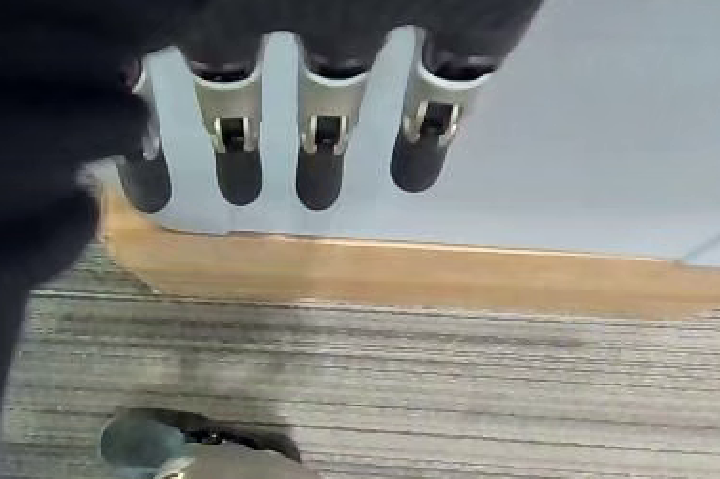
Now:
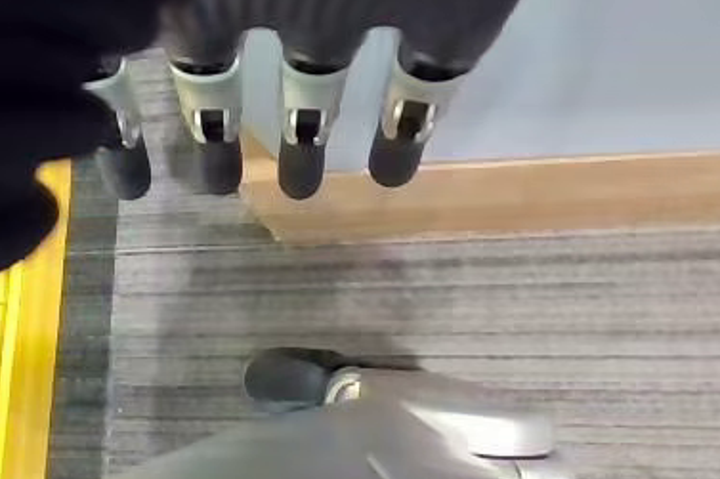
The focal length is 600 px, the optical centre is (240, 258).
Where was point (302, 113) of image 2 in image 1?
moved
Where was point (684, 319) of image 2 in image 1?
[536, 405]
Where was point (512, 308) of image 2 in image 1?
[380, 381]
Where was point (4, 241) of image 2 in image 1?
on the gripper
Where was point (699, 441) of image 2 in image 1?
out of view
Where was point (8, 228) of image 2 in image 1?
on the gripper
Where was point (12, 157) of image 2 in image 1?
on the gripper
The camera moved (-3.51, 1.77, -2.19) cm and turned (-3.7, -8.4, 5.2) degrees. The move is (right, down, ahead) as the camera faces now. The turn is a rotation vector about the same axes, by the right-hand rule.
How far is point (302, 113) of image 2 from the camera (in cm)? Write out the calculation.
Match in image 1: it moved, so can't triangulate
Estimated depth ≈ 18.9 cm
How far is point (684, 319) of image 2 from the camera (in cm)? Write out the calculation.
Match in image 1: (536, 405)
Lens distortion: small
Without the rotation = (536, 405) rotated by (3.7, 8.4, -5.2) degrees = (662, 342)
Disparity in y = 342 - 319 = 23 px
Pixels from centre = 342 - 258 = 84 px
Depth = (focal length × move down - pixels from centre × move ahead) / disparity = (600 × 1.77 - 84 × (-2.19)) / 23 = (1062 - (-183.96)) / 23 = 1245.96 / 23 = 54.2 cm
